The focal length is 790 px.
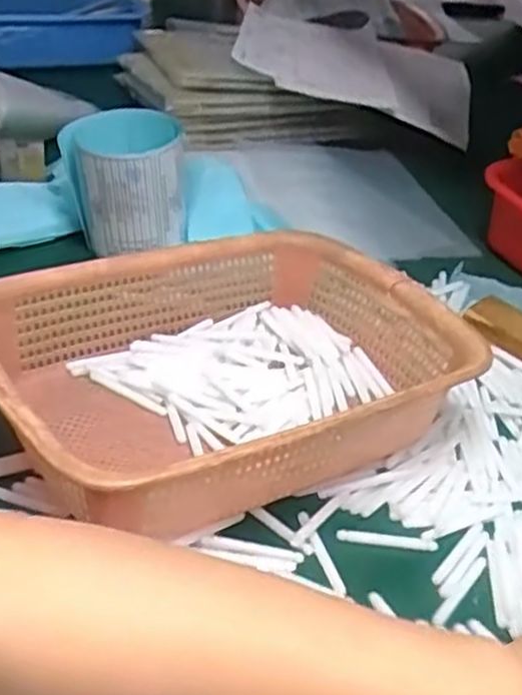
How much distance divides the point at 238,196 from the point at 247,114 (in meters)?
0.20

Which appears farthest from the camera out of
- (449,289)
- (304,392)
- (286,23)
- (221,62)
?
(286,23)

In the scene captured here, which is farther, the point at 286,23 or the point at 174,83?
the point at 286,23

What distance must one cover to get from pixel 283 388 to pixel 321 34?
59.1 cm

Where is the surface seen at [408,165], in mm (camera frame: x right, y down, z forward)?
(164, -203, 895)

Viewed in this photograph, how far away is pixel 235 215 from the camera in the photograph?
0.70 meters

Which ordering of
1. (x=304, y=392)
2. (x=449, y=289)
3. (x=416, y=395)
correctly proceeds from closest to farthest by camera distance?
1. (x=416, y=395)
2. (x=304, y=392)
3. (x=449, y=289)

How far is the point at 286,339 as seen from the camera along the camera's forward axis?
1.905 feet

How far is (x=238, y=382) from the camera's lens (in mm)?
530

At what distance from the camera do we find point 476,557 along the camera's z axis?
446 mm

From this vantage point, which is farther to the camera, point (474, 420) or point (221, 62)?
point (221, 62)

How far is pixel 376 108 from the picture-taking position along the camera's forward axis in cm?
87.7

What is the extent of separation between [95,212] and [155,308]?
0.430ft

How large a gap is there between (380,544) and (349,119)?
597 mm

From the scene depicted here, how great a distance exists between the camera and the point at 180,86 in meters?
0.88

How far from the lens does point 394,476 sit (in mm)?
485

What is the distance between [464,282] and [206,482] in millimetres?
383

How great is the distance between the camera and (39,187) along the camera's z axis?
2.341 ft

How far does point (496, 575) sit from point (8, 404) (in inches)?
11.02

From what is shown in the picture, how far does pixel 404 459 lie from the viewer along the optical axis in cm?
49.6

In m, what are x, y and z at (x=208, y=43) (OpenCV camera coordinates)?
(-0.060, -0.348, 0.916)

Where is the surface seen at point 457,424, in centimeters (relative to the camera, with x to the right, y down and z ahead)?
(13.3, 5.2, 53.4)

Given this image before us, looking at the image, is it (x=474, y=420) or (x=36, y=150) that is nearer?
(x=474, y=420)
